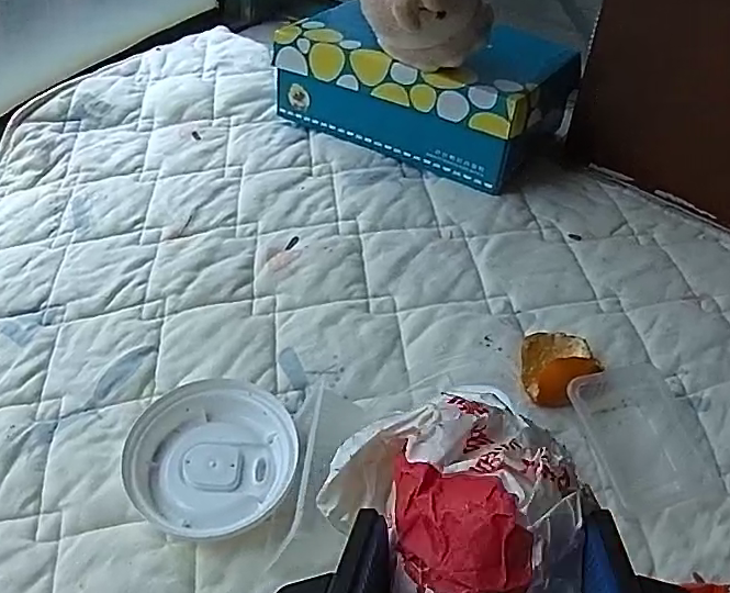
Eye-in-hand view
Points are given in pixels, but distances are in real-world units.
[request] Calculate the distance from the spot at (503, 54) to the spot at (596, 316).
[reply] about 9.4 in
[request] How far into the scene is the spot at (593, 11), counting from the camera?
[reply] about 44.8 in
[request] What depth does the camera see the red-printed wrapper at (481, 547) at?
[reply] about 3.9 in
